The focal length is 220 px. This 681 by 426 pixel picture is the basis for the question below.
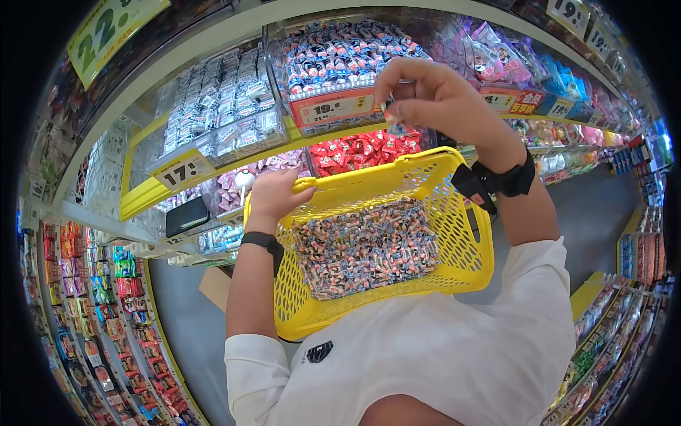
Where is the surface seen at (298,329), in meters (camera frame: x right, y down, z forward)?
(-0.092, 0.198, 0.355)

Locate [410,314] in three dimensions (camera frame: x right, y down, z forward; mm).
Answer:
(79, 121, 255)

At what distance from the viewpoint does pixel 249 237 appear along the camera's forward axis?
366 millimetres

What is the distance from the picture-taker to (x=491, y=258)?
0.374m

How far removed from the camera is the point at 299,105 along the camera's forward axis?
21.9 centimetres

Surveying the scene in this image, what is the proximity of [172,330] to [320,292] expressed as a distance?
2.036 meters

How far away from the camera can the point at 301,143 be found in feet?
1.032

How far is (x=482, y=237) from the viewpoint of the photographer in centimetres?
40.0

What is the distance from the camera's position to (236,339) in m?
0.237

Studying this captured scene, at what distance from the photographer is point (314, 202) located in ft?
1.654

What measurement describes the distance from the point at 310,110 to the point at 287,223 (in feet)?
1.219

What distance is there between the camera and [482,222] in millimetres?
396

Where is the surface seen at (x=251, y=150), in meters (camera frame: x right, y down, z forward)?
(-0.147, -0.106, 0.294)

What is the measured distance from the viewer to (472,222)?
0.435 meters
